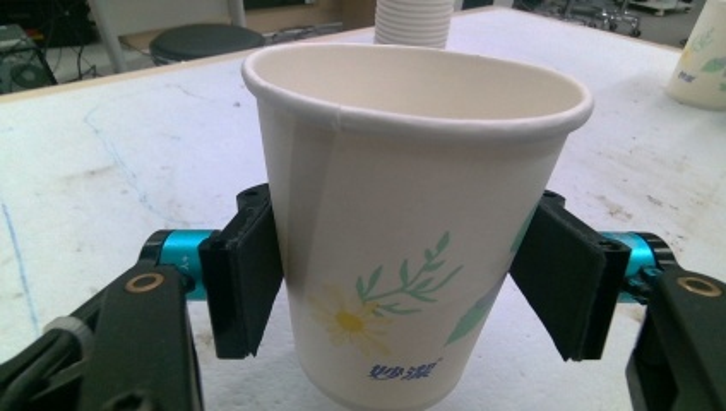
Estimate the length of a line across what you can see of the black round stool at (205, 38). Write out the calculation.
Actual size ≈ 29.6 cm
Endpoints: (151, 49), (254, 30)
Size in pixels = √((254 − 151)² + (49 − 30)²) = 105 px
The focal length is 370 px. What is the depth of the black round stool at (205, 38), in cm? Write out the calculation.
Depth = focal length × actual size ÷ size in pixels = 370 × 29.6 ÷ 105 = 104.3 cm
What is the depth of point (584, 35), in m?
0.505
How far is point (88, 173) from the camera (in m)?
0.206
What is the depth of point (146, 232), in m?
0.174
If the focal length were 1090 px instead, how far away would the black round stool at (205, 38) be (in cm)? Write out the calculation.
Depth = focal length × actual size ÷ size in pixels = 1090 × 29.6 ÷ 105 = 307.3 cm
